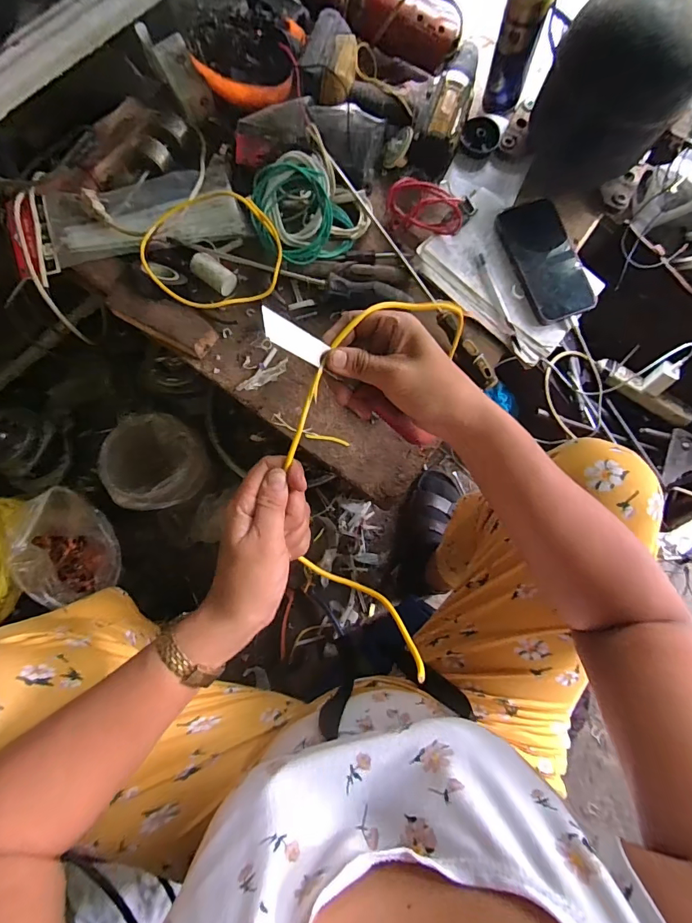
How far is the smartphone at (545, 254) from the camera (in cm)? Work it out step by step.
Edges: (518, 205), (570, 317)
True span parallel to the image plane ≈ 16.1 cm
Apparent span = √((570 − 518)² + (317 − 205)²) = 123 px
Focal length ≈ 420 px
Depth = focal length × true span ÷ apparent span = 420 × 16.1 ÷ 123 = 55.0 cm
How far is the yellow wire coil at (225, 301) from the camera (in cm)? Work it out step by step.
Edges: (139, 250), (283, 250)
True span parallel to the image plane ≈ 17.2 cm
Apparent span = 283 − 139 = 144 px
Depth = focal length × true span ÷ apparent span = 420 × 17.2 ÷ 144 = 50.2 cm
